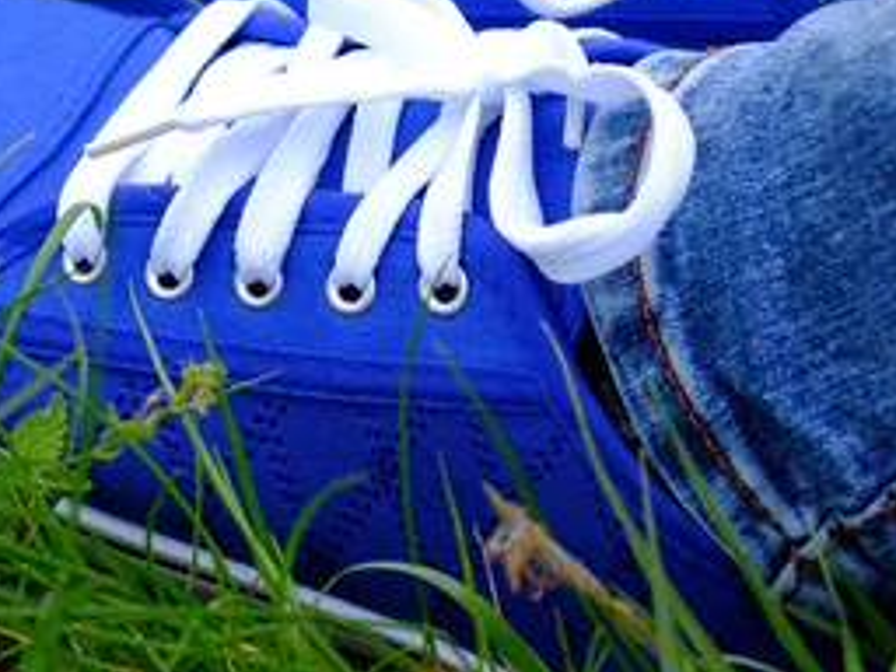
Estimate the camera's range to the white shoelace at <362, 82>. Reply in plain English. The white shoelace at <362, 82> appears at a camera distance of 57.7 cm.
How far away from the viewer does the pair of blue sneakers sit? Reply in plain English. Relative to the camera, the pair of blue sneakers sits at a depth of 58.8 cm.
